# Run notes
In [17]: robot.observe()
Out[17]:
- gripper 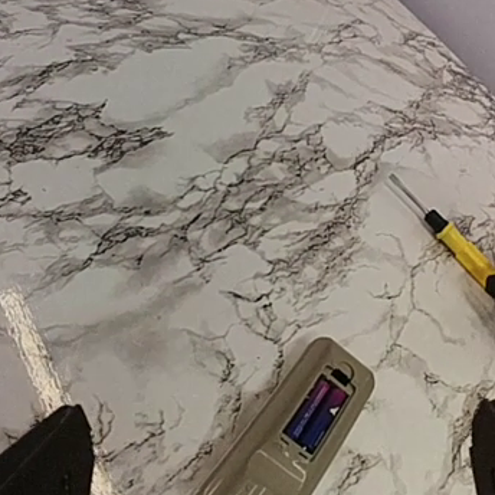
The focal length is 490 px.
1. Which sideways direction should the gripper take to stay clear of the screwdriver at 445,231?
left
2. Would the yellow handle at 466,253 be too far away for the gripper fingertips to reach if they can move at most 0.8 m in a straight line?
no
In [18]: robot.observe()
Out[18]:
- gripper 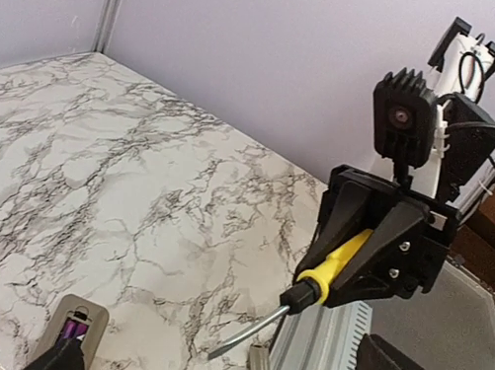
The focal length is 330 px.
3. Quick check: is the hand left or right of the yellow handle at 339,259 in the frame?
left
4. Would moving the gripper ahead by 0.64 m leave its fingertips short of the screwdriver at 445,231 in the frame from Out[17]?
no
